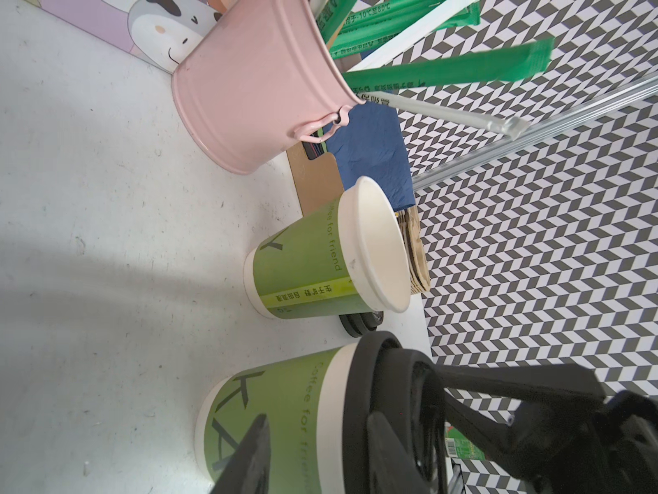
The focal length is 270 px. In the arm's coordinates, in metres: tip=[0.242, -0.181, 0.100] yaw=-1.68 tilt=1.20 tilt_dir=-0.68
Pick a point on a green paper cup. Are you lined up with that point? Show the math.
Green paper cup: pixel (328, 266)
Spot straight below the gripper: (157, 414)
Offset right in the picture ~ 0.058 m
Offset up in the picture ~ 0.082 m
Picture right, in the arm's axes = (cos(yaw), sin(yaw)) = (cos(-1.68), sin(-1.68)) = (-0.109, -0.994)
Picture up, in the arm's axes = (-sin(yaw), cos(yaw)) = (0.994, -0.109)
Move = offset right * picture right + offset up * picture up = 0.058 * (-0.109, -0.994) + 0.082 * (0.994, -0.109) = (0.075, -0.067) m
New position = tip + move = (0.242, -0.181) + (0.075, -0.067) = (0.317, -0.248) m
Length of the move = sqrt(0.075**2 + (-0.067)**2) = 0.101 m
Lined up (within 0.02 m)? 0.101 >= 0.02, so no
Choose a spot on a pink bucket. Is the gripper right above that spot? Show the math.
Pink bucket: pixel (260, 88)
Spot straight below the gripper: (157, 414)
Offset right in the picture ~ -0.006 m (measured in the arm's xy plane; from this camera angle, the point appears right of the landing spot)
Offset up in the picture ~ 0.183 m
Picture right, in the arm's axes = (cos(yaw), sin(yaw)) = (cos(-1.68), sin(-1.68)) = (-0.109, -0.994)
Picture up, in the arm's axes = (-sin(yaw), cos(yaw)) = (0.994, -0.109)
Move = offset right * picture right + offset up * picture up = -0.006 * (-0.109, -0.994) + 0.183 * (0.994, -0.109) = (0.183, -0.014) m
New position = tip + move = (0.242, -0.181) + (0.183, -0.014) = (0.425, -0.195) m
Length of the move = sqrt(0.183**2 + (-0.014)**2) = 0.184 m
Lined up (within 0.02 m)? 0.184 >= 0.02, so no
